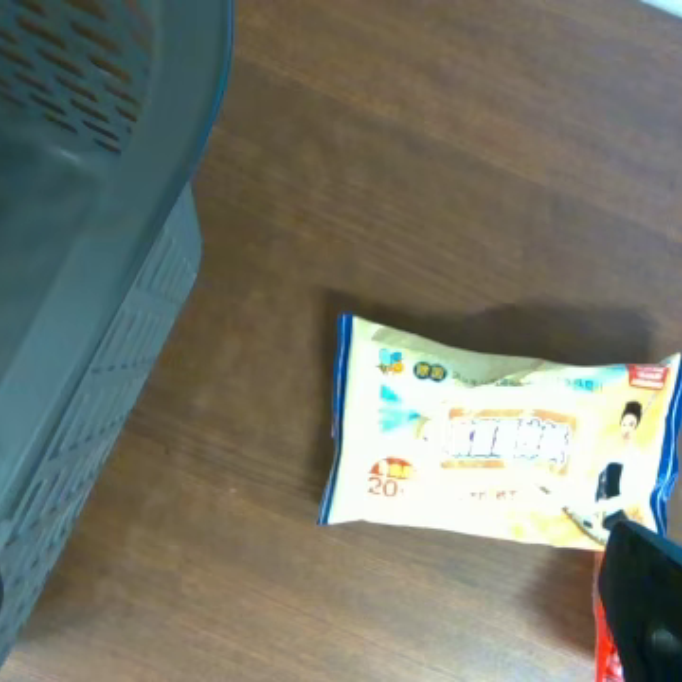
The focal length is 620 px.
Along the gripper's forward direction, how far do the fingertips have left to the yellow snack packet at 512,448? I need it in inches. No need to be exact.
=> 10 inches
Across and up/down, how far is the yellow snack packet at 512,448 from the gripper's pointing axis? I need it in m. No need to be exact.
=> Right by 0.13 metres; down by 0.16 metres
